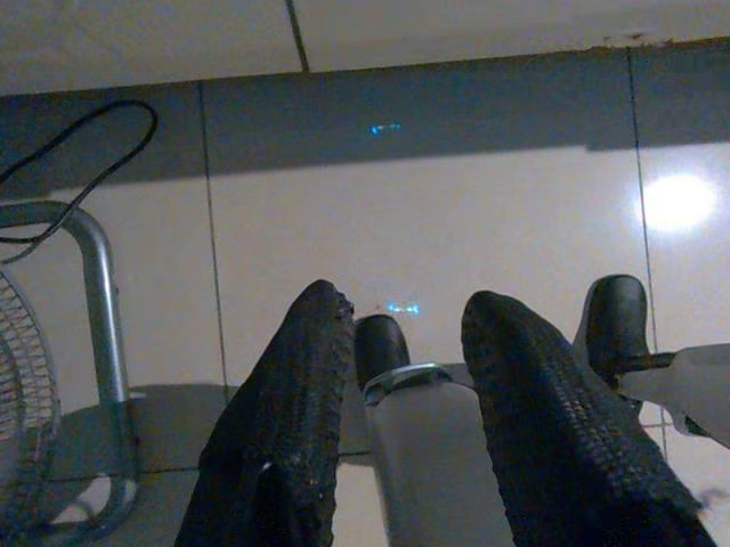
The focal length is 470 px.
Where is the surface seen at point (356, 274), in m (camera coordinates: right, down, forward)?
(-0.016, 0.002, 0.614)

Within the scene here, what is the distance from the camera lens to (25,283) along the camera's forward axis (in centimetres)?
58.1

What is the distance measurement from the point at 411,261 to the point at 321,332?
21.26 inches

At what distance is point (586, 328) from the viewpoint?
619mm

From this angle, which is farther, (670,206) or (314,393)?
(670,206)

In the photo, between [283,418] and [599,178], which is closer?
[283,418]

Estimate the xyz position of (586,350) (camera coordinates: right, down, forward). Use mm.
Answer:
(292, 104, 620)

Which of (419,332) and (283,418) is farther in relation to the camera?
(419,332)

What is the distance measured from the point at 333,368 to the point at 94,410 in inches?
24.85

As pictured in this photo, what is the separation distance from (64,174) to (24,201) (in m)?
0.058

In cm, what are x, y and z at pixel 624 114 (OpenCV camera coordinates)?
(34.5, -21.4, 62.2)

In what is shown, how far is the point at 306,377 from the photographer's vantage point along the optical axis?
7.1cm

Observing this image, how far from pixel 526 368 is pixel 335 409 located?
31mm

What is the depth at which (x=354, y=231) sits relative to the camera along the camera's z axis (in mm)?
614

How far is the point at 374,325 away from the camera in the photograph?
603mm

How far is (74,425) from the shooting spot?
0.580 metres

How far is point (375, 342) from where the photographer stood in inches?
23.33

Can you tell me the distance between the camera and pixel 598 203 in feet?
2.007

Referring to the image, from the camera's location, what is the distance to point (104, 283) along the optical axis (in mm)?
580

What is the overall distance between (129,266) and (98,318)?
75mm

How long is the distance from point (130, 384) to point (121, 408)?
0.030 m
